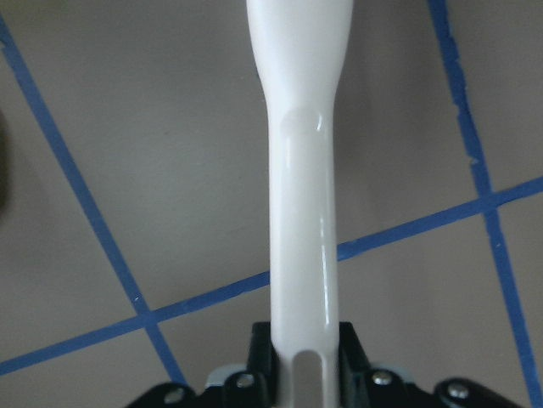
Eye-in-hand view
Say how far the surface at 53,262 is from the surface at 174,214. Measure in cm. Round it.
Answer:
9cm.
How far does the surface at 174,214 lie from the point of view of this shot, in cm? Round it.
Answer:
25cm.
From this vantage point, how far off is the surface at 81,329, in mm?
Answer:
274mm.
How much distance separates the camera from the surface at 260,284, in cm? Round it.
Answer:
26cm.
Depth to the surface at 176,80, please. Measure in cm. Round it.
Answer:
23cm.
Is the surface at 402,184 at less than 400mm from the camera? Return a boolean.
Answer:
True
